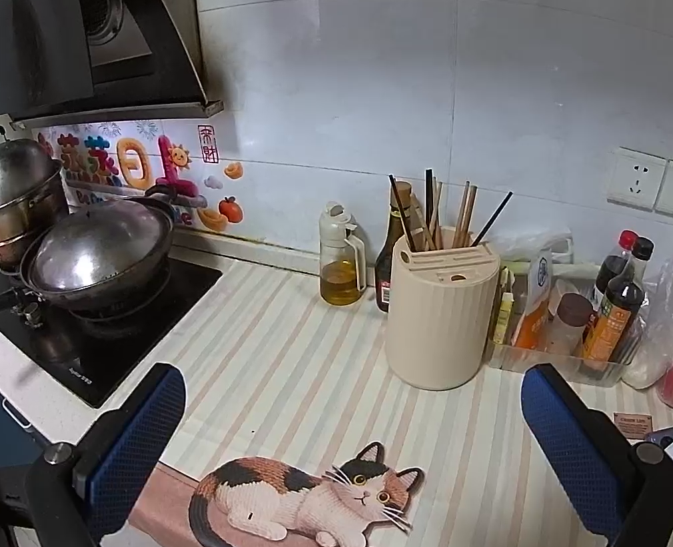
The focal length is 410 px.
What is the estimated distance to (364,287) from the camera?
765 mm

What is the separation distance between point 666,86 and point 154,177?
3.257ft

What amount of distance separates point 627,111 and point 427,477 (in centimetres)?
56.8

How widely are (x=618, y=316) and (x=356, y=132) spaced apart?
19.23 inches

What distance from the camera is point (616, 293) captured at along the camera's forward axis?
0.475 m

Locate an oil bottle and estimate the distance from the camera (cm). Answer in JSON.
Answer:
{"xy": [341, 264], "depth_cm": 68.9}

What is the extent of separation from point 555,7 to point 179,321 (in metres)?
0.789

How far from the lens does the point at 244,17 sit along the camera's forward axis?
0.560 meters

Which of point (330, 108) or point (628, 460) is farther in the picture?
point (330, 108)

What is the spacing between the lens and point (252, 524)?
421mm

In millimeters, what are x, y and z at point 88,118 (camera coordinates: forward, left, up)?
(706, 533, 318)

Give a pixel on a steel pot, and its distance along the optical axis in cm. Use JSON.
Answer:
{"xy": [11, 192], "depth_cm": 68.9}

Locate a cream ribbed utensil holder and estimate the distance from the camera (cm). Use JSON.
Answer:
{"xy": [440, 316], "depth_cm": 48.9}

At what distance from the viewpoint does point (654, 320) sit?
0.448 metres

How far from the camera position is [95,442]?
0.074 m

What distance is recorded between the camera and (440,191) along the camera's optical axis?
2.053 feet

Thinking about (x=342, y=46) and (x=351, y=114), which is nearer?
(x=342, y=46)

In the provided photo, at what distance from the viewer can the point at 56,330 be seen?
0.678 meters

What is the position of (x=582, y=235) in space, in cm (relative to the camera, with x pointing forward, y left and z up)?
(57.0, -39.6, 5.6)

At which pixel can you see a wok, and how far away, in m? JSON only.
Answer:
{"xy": [98, 258], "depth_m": 0.630}

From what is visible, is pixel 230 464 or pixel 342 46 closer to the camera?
pixel 230 464
